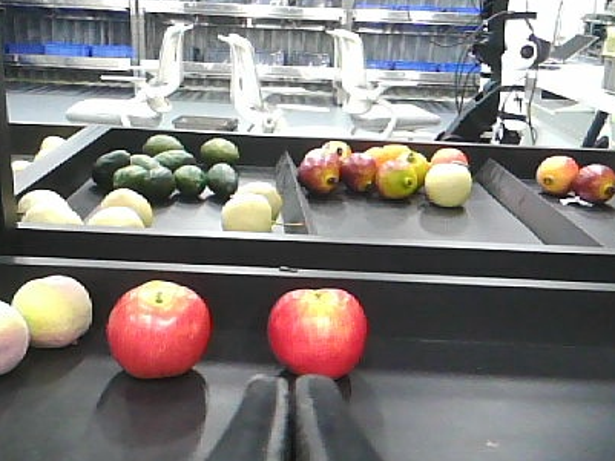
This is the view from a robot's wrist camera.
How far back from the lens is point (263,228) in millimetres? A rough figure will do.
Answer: 1072
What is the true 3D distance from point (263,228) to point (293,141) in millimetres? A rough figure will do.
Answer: 578
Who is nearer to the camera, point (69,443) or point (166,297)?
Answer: point (69,443)
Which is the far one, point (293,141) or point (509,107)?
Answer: point (509,107)
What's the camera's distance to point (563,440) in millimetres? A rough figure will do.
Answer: 670
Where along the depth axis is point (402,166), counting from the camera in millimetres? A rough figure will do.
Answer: 1405
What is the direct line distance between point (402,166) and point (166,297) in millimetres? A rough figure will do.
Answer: 771
